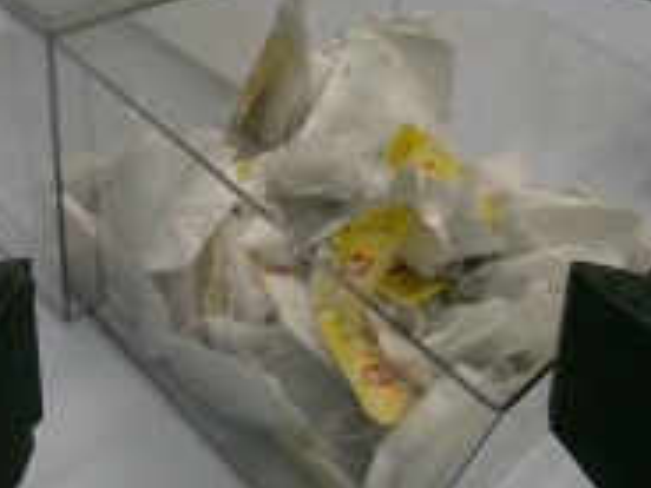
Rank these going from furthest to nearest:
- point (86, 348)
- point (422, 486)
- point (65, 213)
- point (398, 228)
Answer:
point (86, 348) > point (65, 213) > point (398, 228) > point (422, 486)

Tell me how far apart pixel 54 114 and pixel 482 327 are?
12.6cm

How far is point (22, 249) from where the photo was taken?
0.26 m

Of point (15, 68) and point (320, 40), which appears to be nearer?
point (15, 68)

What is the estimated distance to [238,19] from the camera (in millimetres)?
289

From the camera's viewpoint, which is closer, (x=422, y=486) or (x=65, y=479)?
(x=422, y=486)

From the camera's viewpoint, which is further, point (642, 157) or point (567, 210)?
point (642, 157)

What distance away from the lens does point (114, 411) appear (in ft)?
0.78

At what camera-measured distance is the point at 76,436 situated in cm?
22.7

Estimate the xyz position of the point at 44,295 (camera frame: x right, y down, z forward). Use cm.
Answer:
(-10.1, 1.8, 26.4)

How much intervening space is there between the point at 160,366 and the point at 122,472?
3.5 cm

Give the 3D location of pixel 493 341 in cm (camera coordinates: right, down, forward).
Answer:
(4.2, 2.5, 20.2)

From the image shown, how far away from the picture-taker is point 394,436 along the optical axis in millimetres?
179

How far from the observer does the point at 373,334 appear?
0.17 meters

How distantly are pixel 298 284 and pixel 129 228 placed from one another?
5.8cm

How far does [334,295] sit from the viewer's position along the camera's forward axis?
0.18 metres

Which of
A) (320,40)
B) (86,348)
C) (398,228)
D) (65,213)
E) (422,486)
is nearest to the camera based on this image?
(422,486)

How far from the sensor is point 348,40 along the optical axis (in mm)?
277

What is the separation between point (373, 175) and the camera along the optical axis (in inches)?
9.53

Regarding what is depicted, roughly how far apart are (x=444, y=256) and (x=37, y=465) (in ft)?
0.43

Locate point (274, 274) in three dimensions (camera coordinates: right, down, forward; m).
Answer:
(-0.015, 0.008, 0.214)

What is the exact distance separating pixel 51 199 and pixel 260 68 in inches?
3.72

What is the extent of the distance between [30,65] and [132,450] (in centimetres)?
11.7
